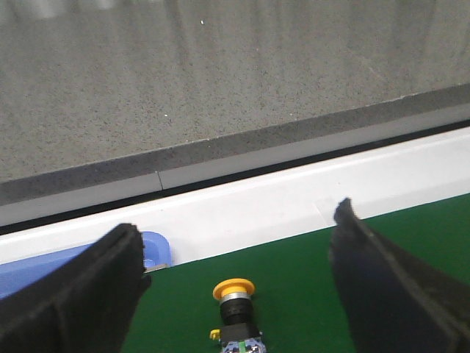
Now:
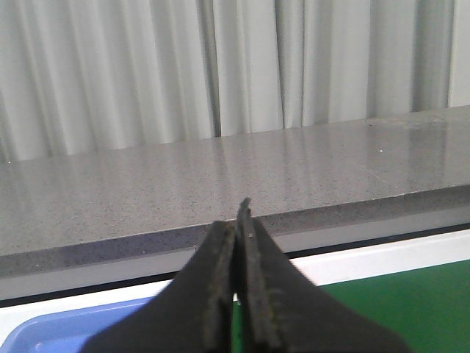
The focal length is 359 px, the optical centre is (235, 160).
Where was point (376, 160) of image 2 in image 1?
[368, 43]
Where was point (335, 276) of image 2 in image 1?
[316, 196]
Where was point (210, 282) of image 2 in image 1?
on the gripper
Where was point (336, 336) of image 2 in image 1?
on the gripper
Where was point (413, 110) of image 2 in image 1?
out of view
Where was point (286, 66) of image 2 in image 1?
out of view
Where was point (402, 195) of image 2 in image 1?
[400, 98]
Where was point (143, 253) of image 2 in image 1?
[93, 184]
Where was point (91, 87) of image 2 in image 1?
out of view
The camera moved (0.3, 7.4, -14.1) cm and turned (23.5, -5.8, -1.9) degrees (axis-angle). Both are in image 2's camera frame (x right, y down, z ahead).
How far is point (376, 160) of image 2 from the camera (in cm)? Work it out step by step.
Same point in image 1: (368, 43)
Lens distortion: small
With the camera's turn undone = (368, 43) rotated by (-23.5, 5.8, 1.9) degrees = (406, 198)
Parallax in y = 198 - 160 = 38 px
Pixels from centre = 198 - 160 = 38 px
Depth = (focal length * move down - pixels from centre * move ahead) / parallax = (359 * 7.4 - 38 * (-14.1)) / 38 = (2656.6 - (-535.8)) / 38 = 3192.4 / 38 = 84.0 cm
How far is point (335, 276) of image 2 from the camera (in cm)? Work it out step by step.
Same point in image 1: (316, 196)
Lens distortion: small
With the camera's turn undone = (316, 196) rotated by (-23.5, 5.8, 1.9) degrees = (366, 369)
Parallax in y = 369 - 276 = 93 px
Pixels from centre = 369 - 160 = 209 px
Depth = (focal length * move down - pixels from centre * move ahead) / parallax = (359 * 7.4 - 209 * (-14.1)) / 93 = (2656.6 - (-2946.9)) / 93 = 5603.5 / 93 = 60.3 cm
